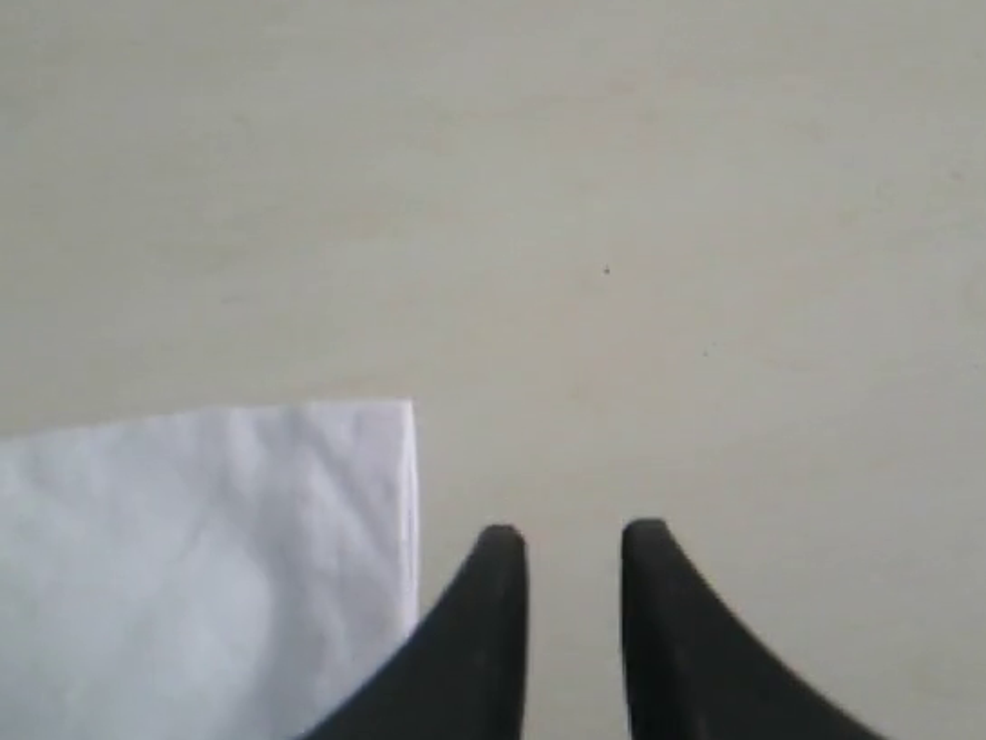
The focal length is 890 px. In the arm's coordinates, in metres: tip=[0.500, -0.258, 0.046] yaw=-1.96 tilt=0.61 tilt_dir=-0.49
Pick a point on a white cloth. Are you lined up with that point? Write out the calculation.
White cloth: pixel (210, 567)
Spot straight below the gripper: (561, 591)
Error right in the picture ≈ -0.066 m
Error up in the picture ≈ 0.004 m
Picture right, in the arm's axes = (cos(yaw), sin(yaw)) = (cos(-1.96), sin(-1.96)) = (-0.379, -0.925)
Picture up, in the arm's axes = (-sin(yaw), cos(yaw)) = (0.925, -0.379)
Move = error right × picture right + error up × picture up = -0.066 × (-0.379, -0.925) + 0.004 × (0.925, -0.379) = (0.029, 0.060) m
New position = tip + move = (0.500, -0.258) + (0.029, 0.060) = (0.529, -0.198) m
Length of the move = √(0.029² + 0.060²) = 0.067 m
Lined up (within 0.02 m)? 0.067 ≥ 0.02, so no
